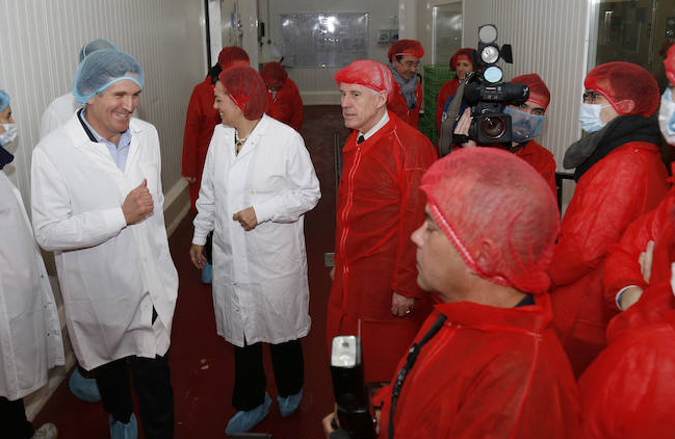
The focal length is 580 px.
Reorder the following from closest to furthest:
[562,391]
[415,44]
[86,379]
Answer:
[562,391] < [86,379] < [415,44]

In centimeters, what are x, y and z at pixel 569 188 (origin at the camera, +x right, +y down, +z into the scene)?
(161, -22, 413)

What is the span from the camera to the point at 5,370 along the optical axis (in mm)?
2397

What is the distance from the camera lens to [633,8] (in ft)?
10.6

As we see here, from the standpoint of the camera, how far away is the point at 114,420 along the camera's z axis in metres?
2.79

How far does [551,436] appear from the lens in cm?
107

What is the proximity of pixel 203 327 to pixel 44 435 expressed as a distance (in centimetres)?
136

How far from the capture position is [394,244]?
268 centimetres

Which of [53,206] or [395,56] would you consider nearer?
[53,206]

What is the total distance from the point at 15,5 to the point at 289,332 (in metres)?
2.30

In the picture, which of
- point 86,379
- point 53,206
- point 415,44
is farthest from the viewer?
point 415,44

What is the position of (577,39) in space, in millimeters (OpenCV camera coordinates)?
(1587, -1197, 3867)

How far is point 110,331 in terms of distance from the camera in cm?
240

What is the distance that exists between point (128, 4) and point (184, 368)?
3214 millimetres

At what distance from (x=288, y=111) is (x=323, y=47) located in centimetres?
887

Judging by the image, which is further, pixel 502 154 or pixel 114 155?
pixel 114 155

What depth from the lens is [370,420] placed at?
4.06 feet

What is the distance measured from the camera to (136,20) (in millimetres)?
5134

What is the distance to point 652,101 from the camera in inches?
90.9

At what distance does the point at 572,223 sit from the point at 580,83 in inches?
78.8

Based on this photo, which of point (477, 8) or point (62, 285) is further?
point (477, 8)

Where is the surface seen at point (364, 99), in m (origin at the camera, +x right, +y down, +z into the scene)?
(0.12, -0.55, 2.64)

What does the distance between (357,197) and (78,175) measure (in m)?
1.20
